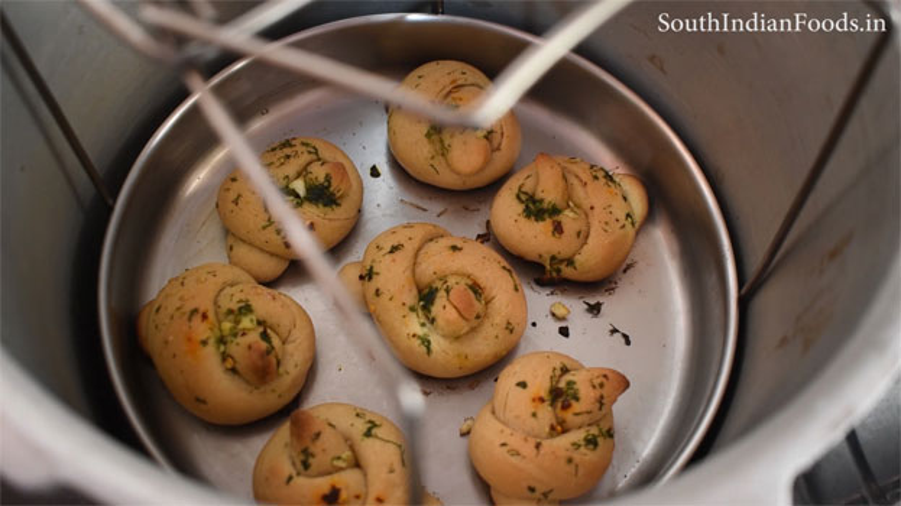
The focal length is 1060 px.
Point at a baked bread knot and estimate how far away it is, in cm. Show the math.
Pixel: (227, 344)
Edge pixels: (146, 304), (302, 382)
Span in the image = sqrt((302 - 146)^2 + (382 - 304)^2) = 174 px
Actual span ≈ 5.4 cm
Depth = focal length * actual span / span in the image = 1060 * 5.4 / 174 = 32.9 cm
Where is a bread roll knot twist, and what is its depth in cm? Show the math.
Pixel: (441, 299)
Edge pixels: (366, 249), (514, 346)
Span in the image = sqrt((514 - 366)^2 + (346 - 249)^2) = 177 px
Actual span ≈ 5.6 cm
Depth = focal length * actual span / span in the image = 1060 * 5.6 / 177 = 33.5 cm
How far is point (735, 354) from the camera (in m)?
0.350
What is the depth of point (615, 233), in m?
0.356
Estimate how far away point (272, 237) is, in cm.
35.0
